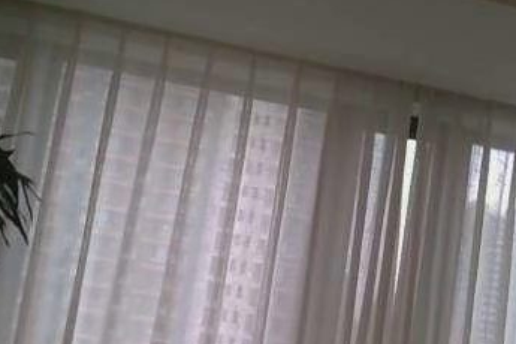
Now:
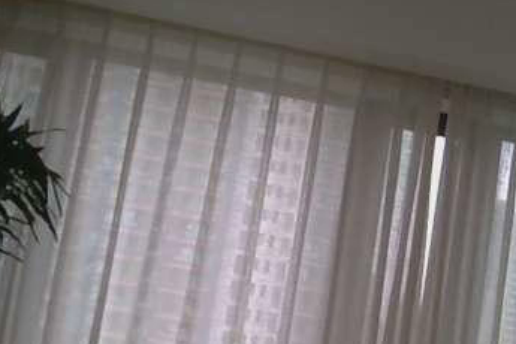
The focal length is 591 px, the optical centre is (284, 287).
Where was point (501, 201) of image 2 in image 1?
[472, 202]
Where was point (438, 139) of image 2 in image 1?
[410, 142]
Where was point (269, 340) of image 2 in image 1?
[245, 341]
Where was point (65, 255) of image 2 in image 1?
[36, 257]
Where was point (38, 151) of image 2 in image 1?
[8, 155]
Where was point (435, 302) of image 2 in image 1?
[408, 303]
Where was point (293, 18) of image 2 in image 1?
[266, 22]
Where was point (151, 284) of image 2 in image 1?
[125, 288]
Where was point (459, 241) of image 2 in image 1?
[431, 243]
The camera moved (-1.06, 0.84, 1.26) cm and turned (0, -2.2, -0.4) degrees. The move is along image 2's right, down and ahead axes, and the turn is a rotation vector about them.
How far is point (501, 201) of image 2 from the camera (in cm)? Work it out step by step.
Match in image 1: (472, 202)
Lens distortion: small
With the camera's turn undone = (472, 202) rotated by (0, 2.2, 0.4) degrees = (498, 202)
Disparity in x = 498 - 501 = -3 px, too small to triangulate
Depth ≈ 267.0 cm
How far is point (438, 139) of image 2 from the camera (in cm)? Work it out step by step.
Match in image 1: (410, 142)
Lens distortion: small
With the camera's turn undone = (410, 142) rotated by (0, 2.2, 0.4) degrees = (435, 142)
Disparity in x = 435 - 438 = -3 px, too small to triangulate
Depth ≈ 266.2 cm
